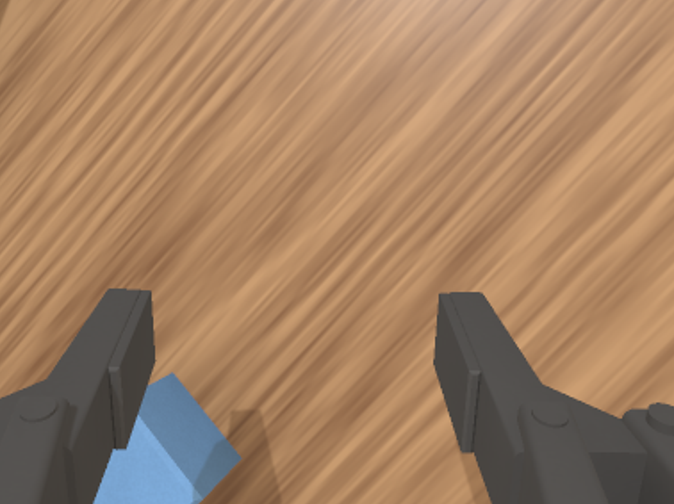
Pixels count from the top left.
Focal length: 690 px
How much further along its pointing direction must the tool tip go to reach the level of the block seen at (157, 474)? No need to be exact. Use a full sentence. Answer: In the pointing direction, the distance still to close between the jaws and the block seen at (157, 474) is 2 cm.
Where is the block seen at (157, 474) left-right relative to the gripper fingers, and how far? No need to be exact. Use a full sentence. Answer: The left/right gap between the gripper fingers and the block seen at (157, 474) measures 3 cm to the left.
